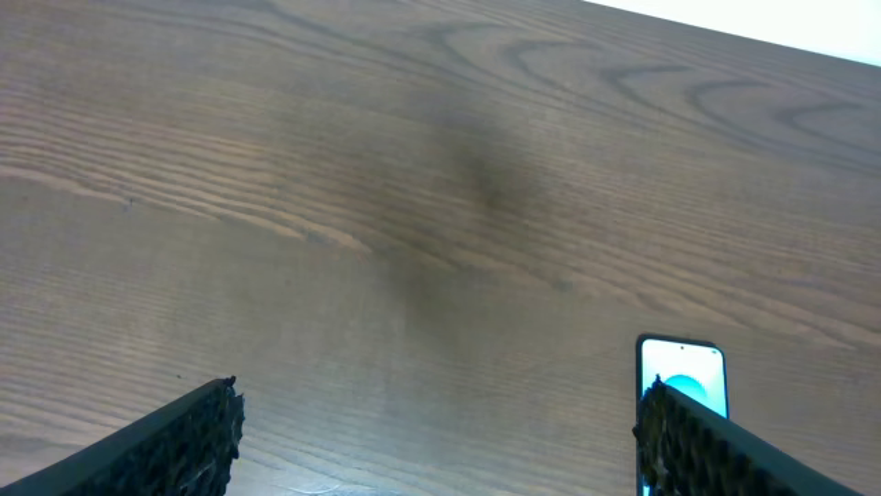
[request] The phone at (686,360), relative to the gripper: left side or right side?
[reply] Right for the phone at (686,360).
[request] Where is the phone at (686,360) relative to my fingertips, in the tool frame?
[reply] Shift 20.7 centimetres right, 18.1 centimetres down and 22.9 centimetres forward.
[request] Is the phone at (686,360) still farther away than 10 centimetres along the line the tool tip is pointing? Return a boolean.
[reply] True
